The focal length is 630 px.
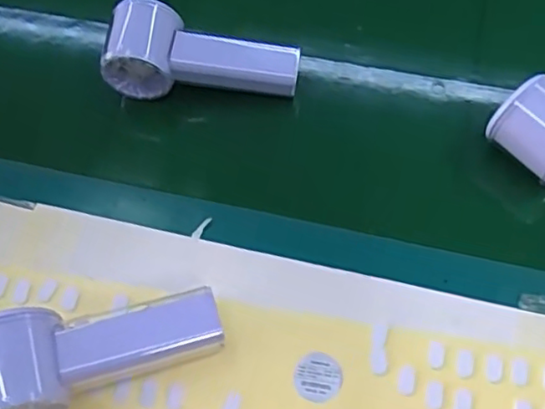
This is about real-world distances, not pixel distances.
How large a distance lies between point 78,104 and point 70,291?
0.603ft

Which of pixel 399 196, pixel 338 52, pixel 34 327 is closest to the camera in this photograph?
pixel 34 327

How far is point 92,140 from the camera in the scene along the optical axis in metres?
0.525

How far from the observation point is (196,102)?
525 millimetres

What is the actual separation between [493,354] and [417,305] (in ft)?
0.177

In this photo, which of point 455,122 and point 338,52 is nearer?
point 455,122

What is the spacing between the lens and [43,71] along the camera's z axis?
551 mm

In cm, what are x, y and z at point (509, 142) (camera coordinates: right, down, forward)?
(16.5, -4.3, 44.2)

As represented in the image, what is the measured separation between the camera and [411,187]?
18.46 inches

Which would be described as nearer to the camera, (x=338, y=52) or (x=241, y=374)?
(x=241, y=374)

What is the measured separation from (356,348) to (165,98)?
261 millimetres

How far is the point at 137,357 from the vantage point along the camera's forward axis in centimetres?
37.1

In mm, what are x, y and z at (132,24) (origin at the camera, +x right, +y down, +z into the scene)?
(-109, -140, 492)

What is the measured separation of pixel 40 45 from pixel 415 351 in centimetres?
40.9

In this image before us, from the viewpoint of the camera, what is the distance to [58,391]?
367 millimetres

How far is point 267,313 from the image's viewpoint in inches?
16.01

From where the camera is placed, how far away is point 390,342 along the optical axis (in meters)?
0.399

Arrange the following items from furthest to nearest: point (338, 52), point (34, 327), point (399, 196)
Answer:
1. point (338, 52)
2. point (399, 196)
3. point (34, 327)

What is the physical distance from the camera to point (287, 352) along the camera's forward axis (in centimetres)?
40.0

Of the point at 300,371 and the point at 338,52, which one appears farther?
the point at 338,52

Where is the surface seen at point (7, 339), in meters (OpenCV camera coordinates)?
(-0.154, 0.078, 0.363)

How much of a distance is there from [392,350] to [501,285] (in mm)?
90

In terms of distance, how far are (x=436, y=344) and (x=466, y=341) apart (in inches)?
0.72
